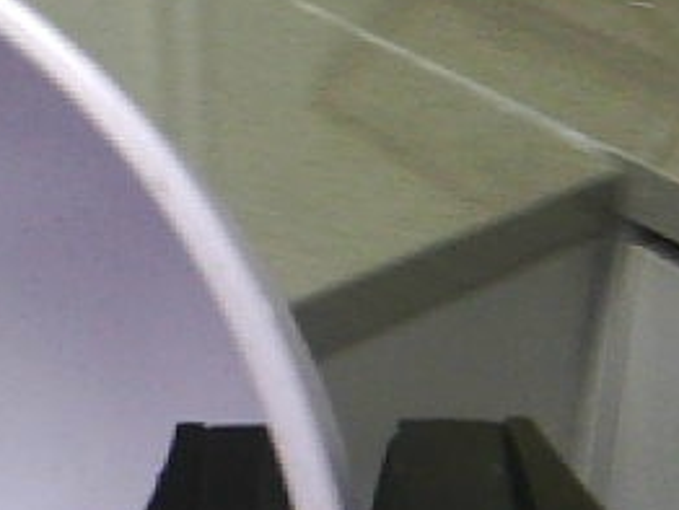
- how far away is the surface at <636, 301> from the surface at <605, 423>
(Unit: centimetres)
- 10.6 cm.
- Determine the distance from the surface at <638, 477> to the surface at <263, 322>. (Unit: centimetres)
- 81.8 cm.
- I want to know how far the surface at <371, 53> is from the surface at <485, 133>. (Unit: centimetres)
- 14.9 cm.
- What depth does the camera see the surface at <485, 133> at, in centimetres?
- 82.7 cm.
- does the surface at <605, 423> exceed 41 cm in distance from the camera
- Yes.
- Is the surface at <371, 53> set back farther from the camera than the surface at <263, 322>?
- Yes.
